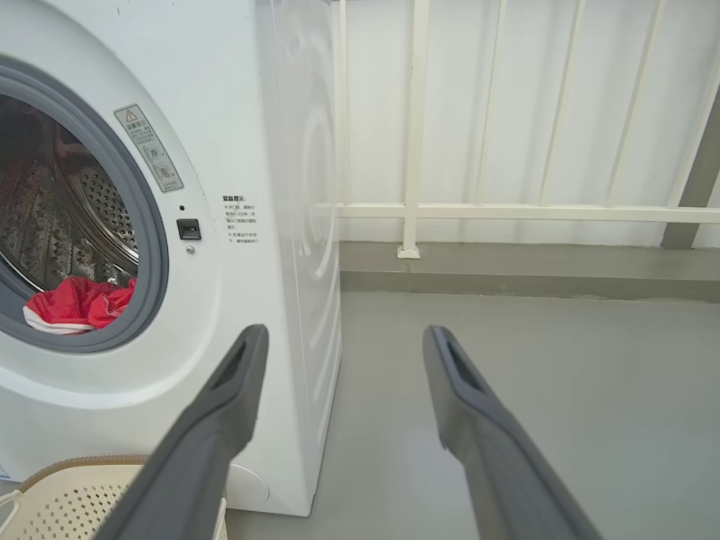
Query: Could you estimate how far the point at (316, 265) is from the camera, in millimetres?
Result: 518 mm
Query: I'd like to know which is nearer the camera: the point at (666, 486) or the point at (59, 446).
Result: the point at (59, 446)
Query: More than 200 mm between the camera and the point at (220, 178)? Answer yes or no.
Result: yes
Query: What's the camera depth reading for the point at (328, 103), in millimetres?
Result: 545 mm
Query: i need the depth for the point at (598, 208)
Give it in millimetres.
Result: 1126 mm
Query: Work out how far the point at (424, 284) is from the camera's viewpoint. Give it in millimetres.
Result: 1118 mm
